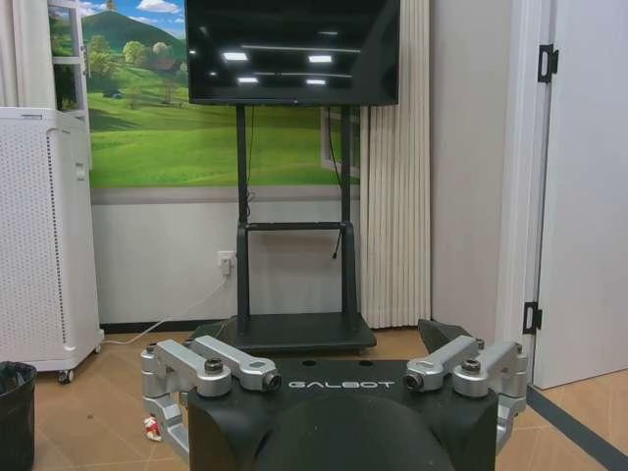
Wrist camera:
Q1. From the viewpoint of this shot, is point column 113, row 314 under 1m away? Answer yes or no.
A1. no

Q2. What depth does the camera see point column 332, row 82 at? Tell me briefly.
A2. Its depth is about 1.75m.

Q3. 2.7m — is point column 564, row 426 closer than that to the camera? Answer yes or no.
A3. yes

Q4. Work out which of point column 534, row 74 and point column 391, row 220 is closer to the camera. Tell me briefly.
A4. Point column 534, row 74 is the nearer one.

